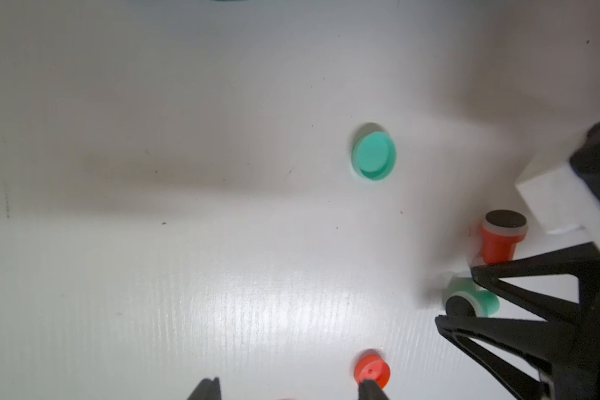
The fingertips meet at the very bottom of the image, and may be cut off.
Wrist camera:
Query: To get the green cap at 373,152 straight ahead of the gripper, up or down in its camera view?
Result: The gripper should go up.
Query: I'm aiming for the orange cap at 371,369: left or right from here?
Result: Right, no doubt.
Query: Let me know the depth of the green cap at 373,152. Give it in cm.
Result: Roughly 17.2 cm.
Query: what sideways move puts the gripper in line with the green cap at 373,152? Give it in cm.
Result: My estimate is 5.1 cm right.
Query: Going 4 cm along the direction the fingers point: short of the orange cap at 371,369 still? Answer yes or no.
Result: Yes.
